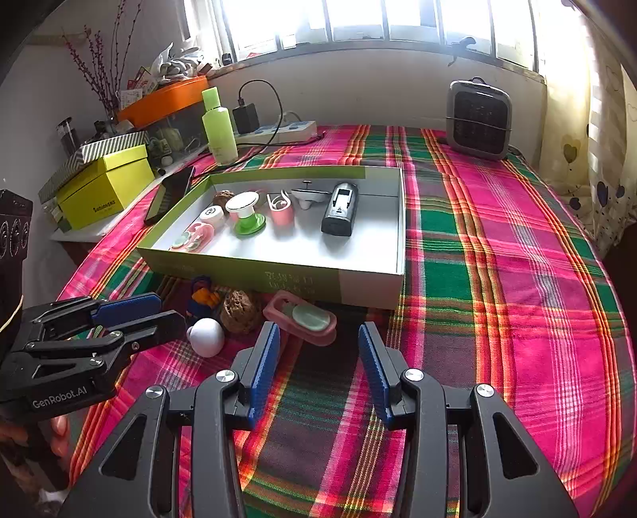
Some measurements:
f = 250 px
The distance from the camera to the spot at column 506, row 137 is 269 millimetres.
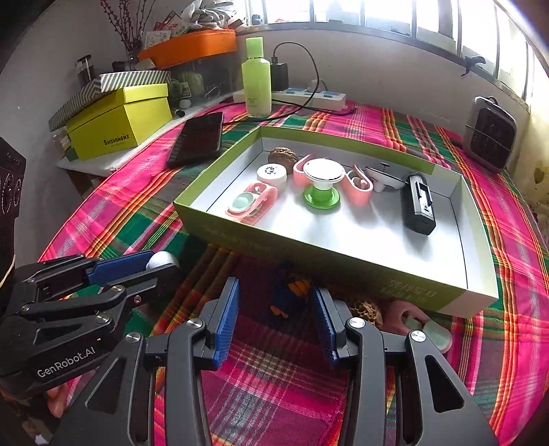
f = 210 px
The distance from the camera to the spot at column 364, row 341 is 65 millimetres.
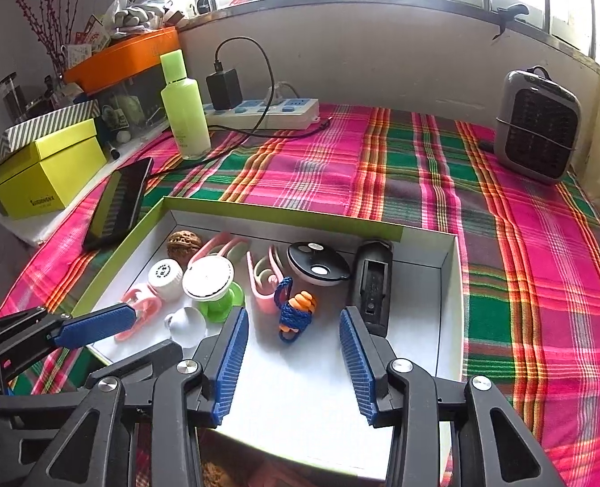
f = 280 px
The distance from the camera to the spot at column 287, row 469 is 97 millimetres.
